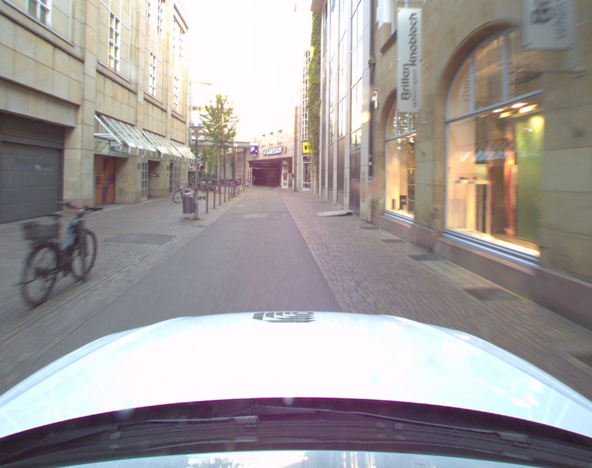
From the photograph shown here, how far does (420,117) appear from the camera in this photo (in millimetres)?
7584

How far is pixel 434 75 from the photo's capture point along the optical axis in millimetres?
7004

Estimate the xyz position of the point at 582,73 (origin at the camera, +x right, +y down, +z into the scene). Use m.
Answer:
(2.87, -1.59, 3.68)

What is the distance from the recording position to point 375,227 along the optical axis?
10925 mm

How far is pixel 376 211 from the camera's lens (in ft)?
37.1

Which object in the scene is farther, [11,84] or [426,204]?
[11,84]

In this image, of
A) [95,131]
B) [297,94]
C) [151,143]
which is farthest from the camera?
[297,94]

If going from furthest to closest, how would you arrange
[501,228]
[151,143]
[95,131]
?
[151,143]
[95,131]
[501,228]

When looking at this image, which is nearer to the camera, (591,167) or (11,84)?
(591,167)

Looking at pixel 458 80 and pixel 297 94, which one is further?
pixel 297 94

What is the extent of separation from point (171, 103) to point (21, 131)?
14944 millimetres

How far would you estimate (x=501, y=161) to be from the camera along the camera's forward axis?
6.75m

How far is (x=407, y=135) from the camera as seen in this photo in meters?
9.20

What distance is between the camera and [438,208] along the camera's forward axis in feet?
23.9

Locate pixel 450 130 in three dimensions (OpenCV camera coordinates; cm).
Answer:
(301, -200, 723)

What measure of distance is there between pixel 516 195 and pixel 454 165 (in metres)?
1.60

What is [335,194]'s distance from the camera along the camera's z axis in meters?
18.0

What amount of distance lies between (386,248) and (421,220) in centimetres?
100

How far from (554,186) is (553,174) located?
0.13 meters

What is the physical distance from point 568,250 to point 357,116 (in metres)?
9.98

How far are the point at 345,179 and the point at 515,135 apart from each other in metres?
9.74

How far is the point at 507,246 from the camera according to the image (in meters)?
5.51

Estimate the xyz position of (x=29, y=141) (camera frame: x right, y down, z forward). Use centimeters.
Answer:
(-822, -277, 1084)
